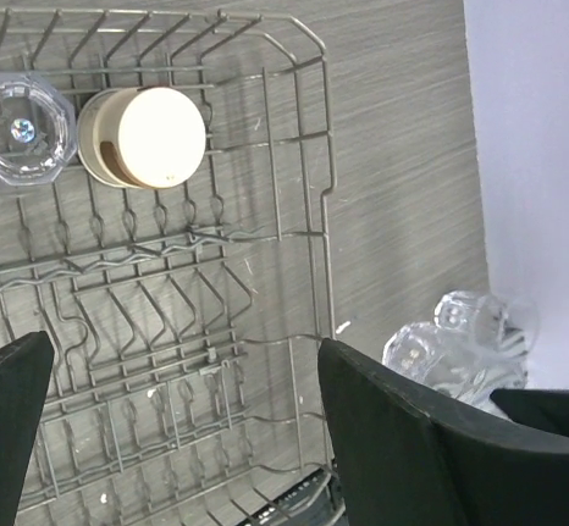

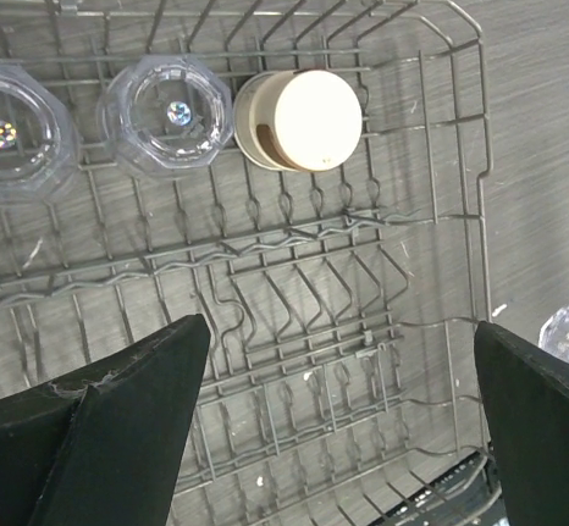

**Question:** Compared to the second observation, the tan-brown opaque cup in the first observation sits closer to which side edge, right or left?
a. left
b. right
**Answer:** a. left

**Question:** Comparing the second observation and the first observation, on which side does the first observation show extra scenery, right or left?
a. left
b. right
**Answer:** b. right

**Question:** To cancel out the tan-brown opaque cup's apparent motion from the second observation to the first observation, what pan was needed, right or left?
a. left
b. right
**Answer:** a. left

